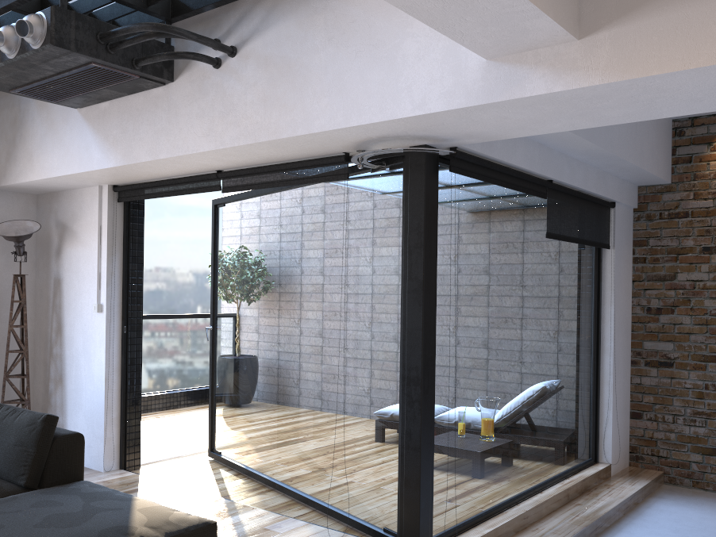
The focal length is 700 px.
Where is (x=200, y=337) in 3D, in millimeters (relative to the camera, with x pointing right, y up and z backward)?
(-1873, -822, -8322)

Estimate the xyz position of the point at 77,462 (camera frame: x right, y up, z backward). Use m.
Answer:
(-1.41, -0.97, -3.48)

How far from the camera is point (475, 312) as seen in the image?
3999 mm

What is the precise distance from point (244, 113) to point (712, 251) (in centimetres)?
392

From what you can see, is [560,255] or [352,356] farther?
[560,255]

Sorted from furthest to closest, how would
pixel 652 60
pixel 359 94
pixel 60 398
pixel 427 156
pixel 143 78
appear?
1. pixel 60 398
2. pixel 143 78
3. pixel 427 156
4. pixel 359 94
5. pixel 652 60

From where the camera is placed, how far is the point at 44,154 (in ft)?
15.7

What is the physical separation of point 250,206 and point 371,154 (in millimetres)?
1848

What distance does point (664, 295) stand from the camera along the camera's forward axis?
5732 millimetres

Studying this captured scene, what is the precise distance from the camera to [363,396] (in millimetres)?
3907

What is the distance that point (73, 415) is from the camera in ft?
17.1

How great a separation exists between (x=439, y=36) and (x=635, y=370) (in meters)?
3.97

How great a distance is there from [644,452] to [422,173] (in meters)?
3.62

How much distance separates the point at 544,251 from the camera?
4777 mm

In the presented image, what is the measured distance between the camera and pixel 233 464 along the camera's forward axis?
5169 millimetres

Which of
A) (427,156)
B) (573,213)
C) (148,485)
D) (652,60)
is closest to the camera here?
(652,60)

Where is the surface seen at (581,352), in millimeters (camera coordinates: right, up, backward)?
(1693, -639, -5334)

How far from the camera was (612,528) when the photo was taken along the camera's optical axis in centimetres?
454

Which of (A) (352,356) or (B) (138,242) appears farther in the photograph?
(B) (138,242)

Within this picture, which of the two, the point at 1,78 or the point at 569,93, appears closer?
the point at 569,93

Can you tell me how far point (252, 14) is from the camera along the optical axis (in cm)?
358

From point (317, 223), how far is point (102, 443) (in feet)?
7.46

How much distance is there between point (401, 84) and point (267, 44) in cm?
87
